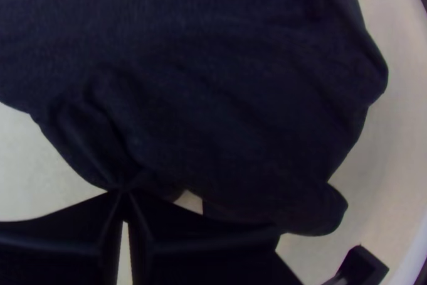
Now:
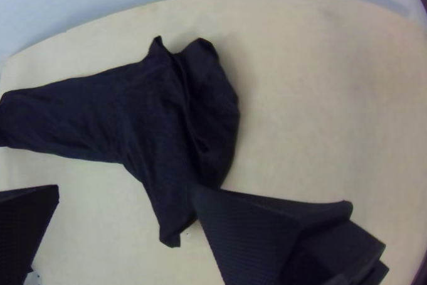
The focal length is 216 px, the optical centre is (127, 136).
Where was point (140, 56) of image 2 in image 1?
out of view
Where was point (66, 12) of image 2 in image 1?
out of view
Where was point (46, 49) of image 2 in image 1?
out of view
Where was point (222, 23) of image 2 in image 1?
out of view
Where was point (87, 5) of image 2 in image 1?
out of view
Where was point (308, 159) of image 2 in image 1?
out of view
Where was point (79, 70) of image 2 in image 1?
out of view
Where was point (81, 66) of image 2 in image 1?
out of view
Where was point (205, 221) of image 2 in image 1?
on the gripper
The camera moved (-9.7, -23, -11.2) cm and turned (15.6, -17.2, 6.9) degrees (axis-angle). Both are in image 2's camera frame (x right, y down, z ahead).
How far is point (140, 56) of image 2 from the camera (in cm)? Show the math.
In image 1: out of view, so can't triangulate
Estimated depth ≈ 33.7 cm
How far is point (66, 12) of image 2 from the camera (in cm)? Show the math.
In image 1: out of view, so can't triangulate
Estimated depth ≈ 40.8 cm
